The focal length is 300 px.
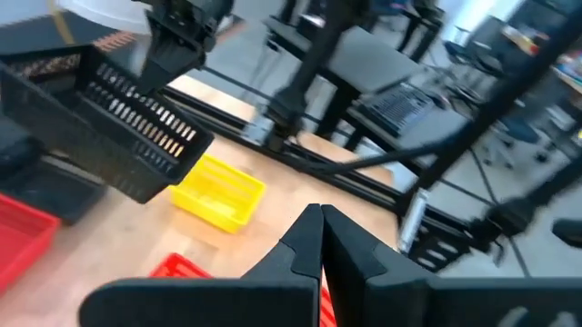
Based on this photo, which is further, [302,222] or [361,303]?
[302,222]

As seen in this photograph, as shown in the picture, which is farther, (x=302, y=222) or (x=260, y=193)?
(x=260, y=193)

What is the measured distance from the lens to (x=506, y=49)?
12.549ft

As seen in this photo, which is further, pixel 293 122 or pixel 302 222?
pixel 293 122

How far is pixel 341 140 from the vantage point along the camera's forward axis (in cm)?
95.6

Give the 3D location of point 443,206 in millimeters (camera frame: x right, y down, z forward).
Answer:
(1214, 325, 2375)

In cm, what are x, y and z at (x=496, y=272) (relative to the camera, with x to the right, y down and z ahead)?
(144.8, 75.4, 208.3)

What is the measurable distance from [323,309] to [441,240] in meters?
0.46

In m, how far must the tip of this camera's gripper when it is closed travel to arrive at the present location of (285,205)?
0.54

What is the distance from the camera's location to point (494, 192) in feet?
9.31

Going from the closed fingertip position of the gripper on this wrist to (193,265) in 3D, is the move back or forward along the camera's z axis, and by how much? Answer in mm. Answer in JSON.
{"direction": "forward", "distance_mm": 305}

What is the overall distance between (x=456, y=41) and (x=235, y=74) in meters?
3.78

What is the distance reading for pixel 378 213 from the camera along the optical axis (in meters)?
0.74

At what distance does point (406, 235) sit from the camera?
69.3 centimetres

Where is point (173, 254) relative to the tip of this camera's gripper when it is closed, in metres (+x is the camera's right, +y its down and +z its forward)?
(-0.181, 0.106, 0.307)

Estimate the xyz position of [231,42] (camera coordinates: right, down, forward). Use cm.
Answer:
(-63.2, -126.9, 299.3)

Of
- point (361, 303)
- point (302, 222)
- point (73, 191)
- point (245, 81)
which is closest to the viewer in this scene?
point (361, 303)

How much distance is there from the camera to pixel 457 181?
2.75 meters

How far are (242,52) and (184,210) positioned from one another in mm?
2690

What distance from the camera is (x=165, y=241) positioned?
48.9 cm

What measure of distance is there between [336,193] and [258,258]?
28.3 centimetres

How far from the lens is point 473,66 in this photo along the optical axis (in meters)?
4.03

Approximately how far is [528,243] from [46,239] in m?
3.17

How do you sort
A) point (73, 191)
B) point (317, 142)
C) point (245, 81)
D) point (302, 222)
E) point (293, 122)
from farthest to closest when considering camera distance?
point (245, 81), point (317, 142), point (293, 122), point (73, 191), point (302, 222)

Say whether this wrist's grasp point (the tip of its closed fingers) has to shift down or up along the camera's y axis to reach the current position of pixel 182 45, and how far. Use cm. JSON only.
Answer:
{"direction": "up", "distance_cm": 14.5}

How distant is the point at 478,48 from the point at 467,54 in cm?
14.7

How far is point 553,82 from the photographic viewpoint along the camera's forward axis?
10.784 ft
